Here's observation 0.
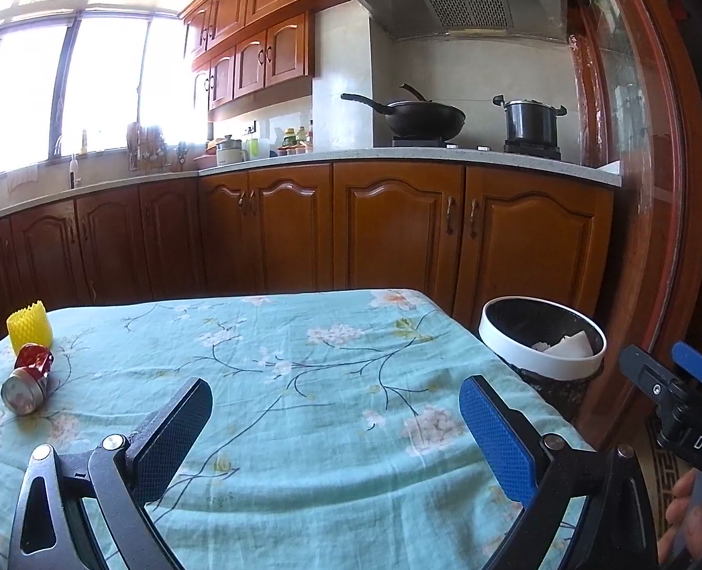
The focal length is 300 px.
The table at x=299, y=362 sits 13.0 inches from the camera.
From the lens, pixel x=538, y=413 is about 9.1 inches away.
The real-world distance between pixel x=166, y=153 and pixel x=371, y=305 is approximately 72.4 inches.
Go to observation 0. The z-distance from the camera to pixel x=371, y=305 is 18.8 inches.
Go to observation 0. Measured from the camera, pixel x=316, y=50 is 46.7 inches away.
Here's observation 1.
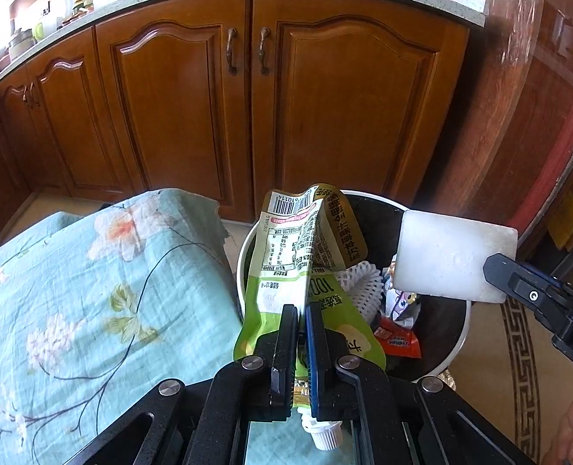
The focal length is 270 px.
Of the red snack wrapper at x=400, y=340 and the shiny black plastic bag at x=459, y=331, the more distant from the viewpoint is the red snack wrapper.
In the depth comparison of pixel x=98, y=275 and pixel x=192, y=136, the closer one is pixel x=98, y=275.
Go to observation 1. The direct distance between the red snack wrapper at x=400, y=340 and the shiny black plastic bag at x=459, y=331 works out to 3.3 inches.
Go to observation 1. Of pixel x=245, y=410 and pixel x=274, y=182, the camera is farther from pixel x=274, y=182.
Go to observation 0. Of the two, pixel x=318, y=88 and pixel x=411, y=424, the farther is pixel x=318, y=88.
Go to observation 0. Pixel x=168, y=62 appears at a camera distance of 60.8 inches.
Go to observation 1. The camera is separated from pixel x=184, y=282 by 8.5 inches.
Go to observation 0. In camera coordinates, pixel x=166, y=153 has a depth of 60.8 inches.
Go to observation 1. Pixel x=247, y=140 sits 25.7 inches from the camera.
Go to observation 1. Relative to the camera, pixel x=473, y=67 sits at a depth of 17.5 inches.
